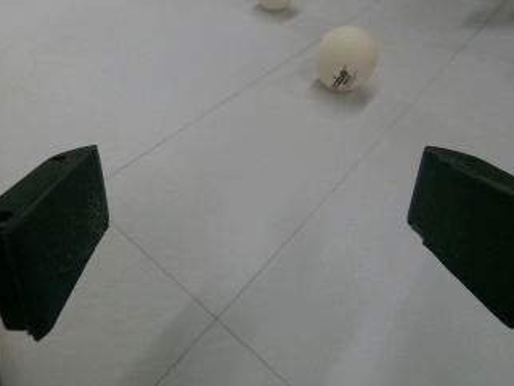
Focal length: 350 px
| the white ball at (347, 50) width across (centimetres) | 3.6 |
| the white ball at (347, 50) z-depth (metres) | 0.212 |
